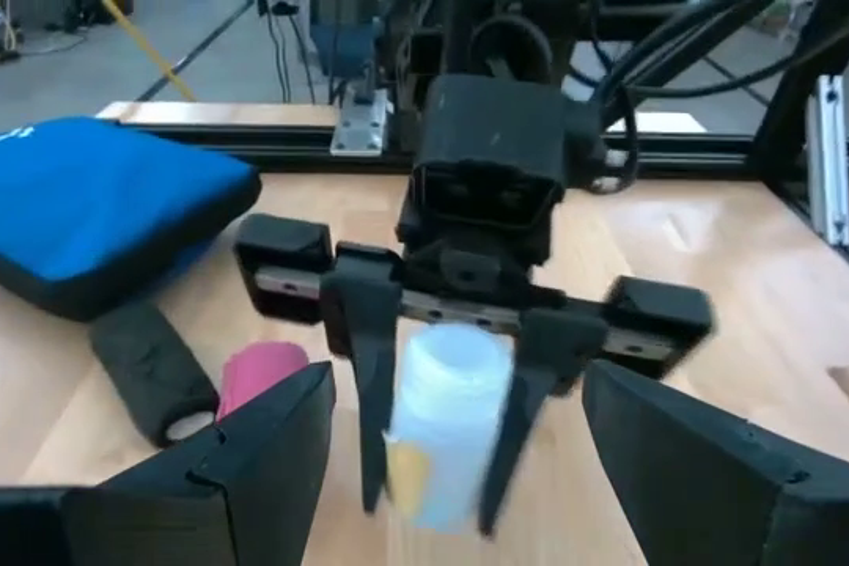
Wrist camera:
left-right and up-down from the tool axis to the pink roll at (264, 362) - Left: 9.1 cm / down: 7.5 cm.
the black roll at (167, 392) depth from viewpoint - 26.1 cm.
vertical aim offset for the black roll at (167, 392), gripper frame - Down: 8.4 cm.
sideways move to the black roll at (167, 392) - Left: 13.8 cm.
